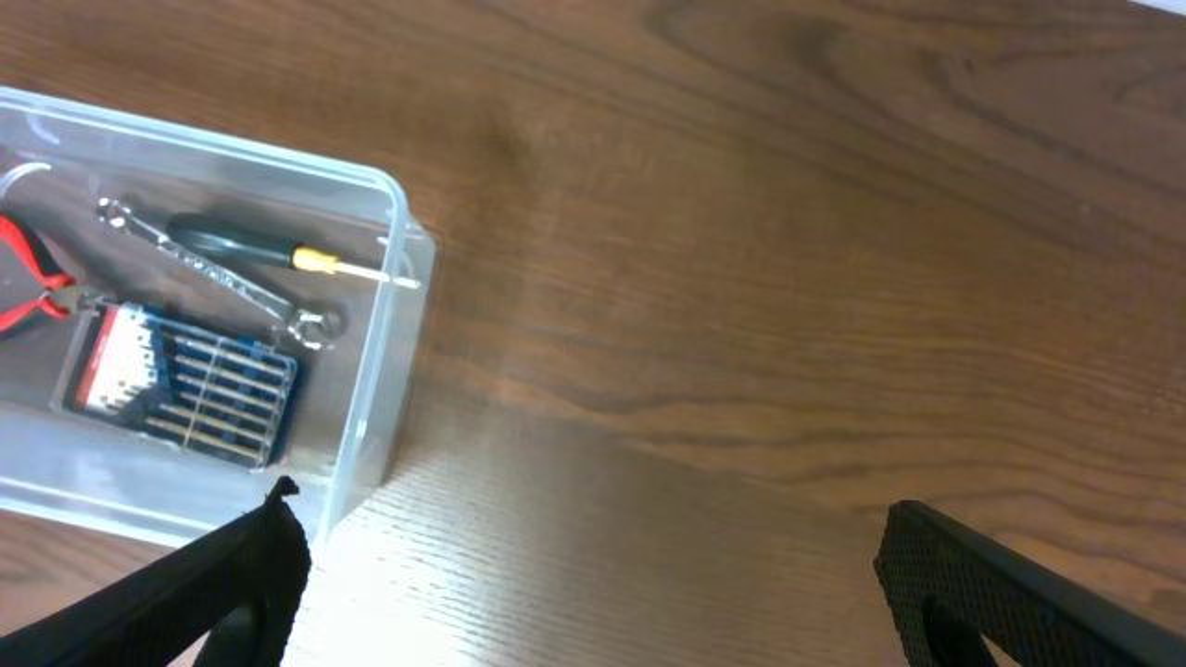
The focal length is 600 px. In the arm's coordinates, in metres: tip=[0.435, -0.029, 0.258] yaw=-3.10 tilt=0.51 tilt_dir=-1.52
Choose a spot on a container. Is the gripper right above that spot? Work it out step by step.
Container: at (97, 478)
Where the gripper would land: (591, 427)
Gap right in the picture ≈ -0.304 m
Gap up in the picture ≈ -0.035 m
Picture right, in the arm's axes = (cos(yaw), sin(yaw)) = (cos(-3.10), sin(-3.10)) = (-0.999, -0.042)
Picture up, in the arm's axes = (-sin(yaw), cos(yaw)) = (0.042, -0.999)
Move = gap right * picture right + gap up * picture up = -0.304 * (-0.999, -0.042) + (-0.035) * (0.042, -0.999) = (0.302, 0.048) m
Goal = tip + move = (0.435, -0.029) + (0.302, 0.048) = (0.737, 0.019) m
Distance to move = sqrt(0.302^2 + 0.048^2) = 0.306 m
Lined up (within 0.02 m)? 0.306 >= 0.02, so no
